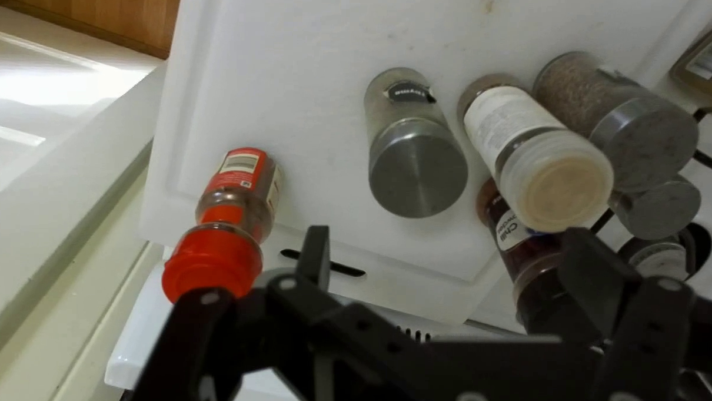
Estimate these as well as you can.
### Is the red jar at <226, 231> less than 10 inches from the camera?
yes

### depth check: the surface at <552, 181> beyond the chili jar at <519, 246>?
no

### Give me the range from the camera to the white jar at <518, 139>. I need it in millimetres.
I'd estimate 193 millimetres.

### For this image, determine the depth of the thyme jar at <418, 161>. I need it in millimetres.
The camera is 189 millimetres from the thyme jar at <418, 161>.

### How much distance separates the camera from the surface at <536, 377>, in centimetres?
The surface at <536, 377> sits about 8.5 centimetres away.

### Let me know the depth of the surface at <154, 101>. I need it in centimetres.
It's 73.0 centimetres away.

